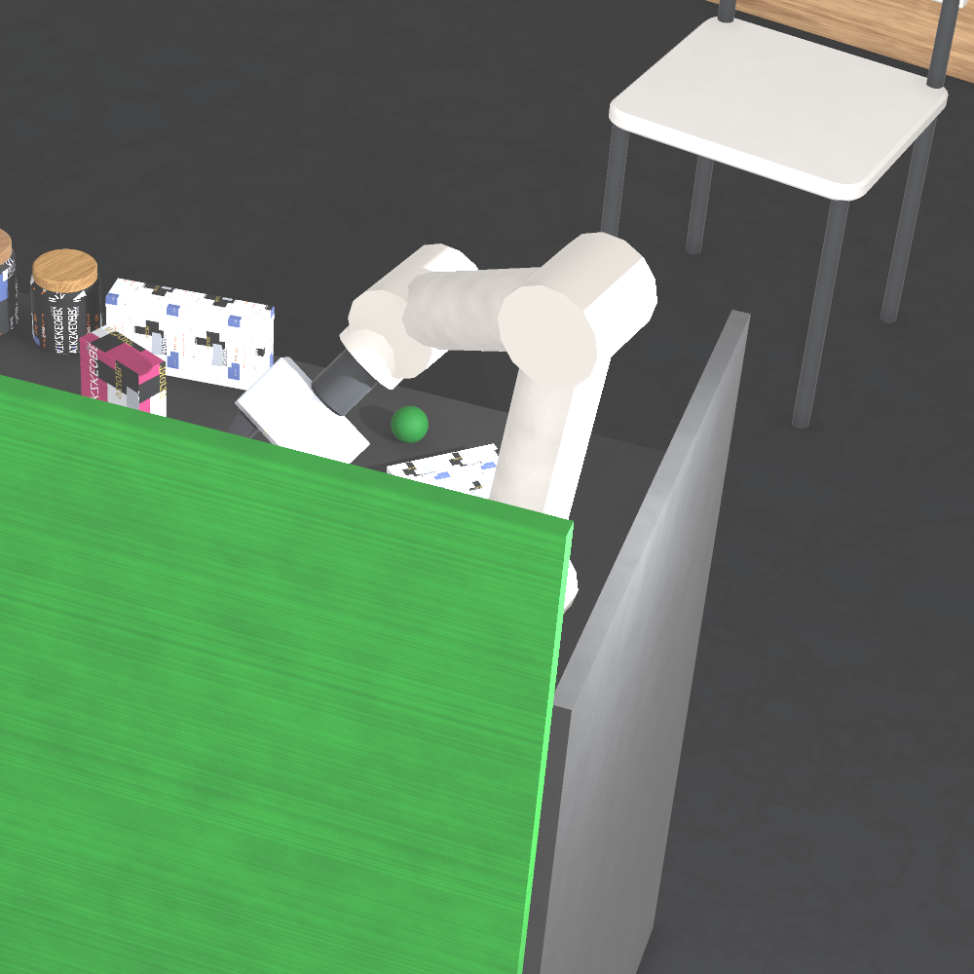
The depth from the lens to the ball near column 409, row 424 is two hundred sixty-nine centimetres.
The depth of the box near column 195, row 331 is two hundred seventy-four centimetres.
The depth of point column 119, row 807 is two hundred twenty-seven centimetres.
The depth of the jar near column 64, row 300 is two hundred seventy-five centimetres.
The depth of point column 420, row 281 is two hundred twenty-seven centimetres.
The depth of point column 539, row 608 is one hundred ninety-eight centimetres.
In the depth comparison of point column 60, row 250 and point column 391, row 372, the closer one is point column 391, row 372.
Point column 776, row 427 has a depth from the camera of four hundred eight centimetres.
